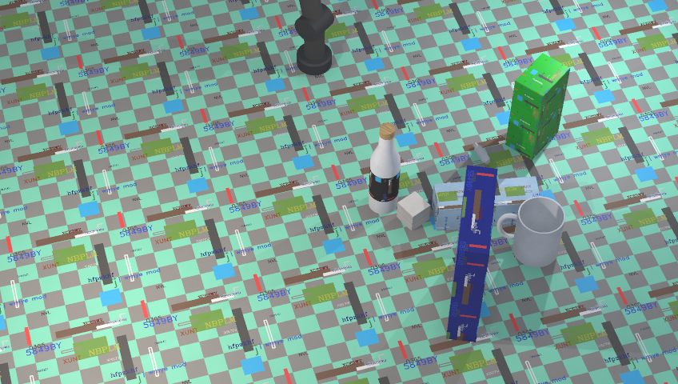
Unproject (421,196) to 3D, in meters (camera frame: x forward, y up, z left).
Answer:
(3.151, -0.009, -0.169)

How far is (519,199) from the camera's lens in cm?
306.2

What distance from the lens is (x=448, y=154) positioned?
3223 mm

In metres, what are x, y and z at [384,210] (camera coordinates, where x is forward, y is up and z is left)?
(3.112, -0.038, -0.091)

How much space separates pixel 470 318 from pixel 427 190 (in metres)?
0.380

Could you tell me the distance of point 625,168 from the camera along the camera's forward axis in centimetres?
320.5

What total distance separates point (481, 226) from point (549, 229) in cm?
36.9

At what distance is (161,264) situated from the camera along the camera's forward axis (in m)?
3.035

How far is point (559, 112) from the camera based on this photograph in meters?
3.199

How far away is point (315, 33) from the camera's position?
324.4 centimetres

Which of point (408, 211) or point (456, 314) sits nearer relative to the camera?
point (456, 314)

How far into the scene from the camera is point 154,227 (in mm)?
3091

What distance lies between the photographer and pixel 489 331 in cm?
294.8

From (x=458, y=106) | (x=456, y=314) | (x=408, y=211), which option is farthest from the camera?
(x=458, y=106)

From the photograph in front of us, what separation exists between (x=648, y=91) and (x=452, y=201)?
57.9 cm

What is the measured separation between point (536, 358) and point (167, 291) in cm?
72.3

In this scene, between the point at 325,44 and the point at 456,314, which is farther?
the point at 325,44
